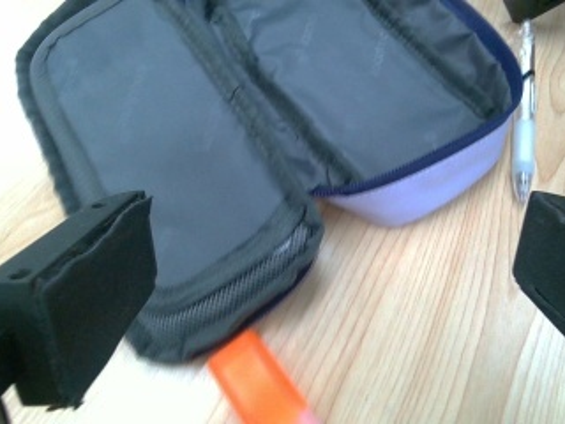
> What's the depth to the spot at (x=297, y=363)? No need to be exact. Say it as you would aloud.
Seventeen centimetres
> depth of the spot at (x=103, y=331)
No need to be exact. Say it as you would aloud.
Seven centimetres
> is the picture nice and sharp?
not really, it's a bit soft and grainy, and washed out on the left.
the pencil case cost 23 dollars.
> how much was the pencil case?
it was 23 dollars.
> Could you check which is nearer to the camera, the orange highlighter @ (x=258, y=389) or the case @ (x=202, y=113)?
The orange highlighter
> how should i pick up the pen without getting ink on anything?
by the barrel, away from the tip
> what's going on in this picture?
an open zip-up case lies on a light wooden surface with a pen and a bright orange item nearby, and black gripper fingers show at the edges.
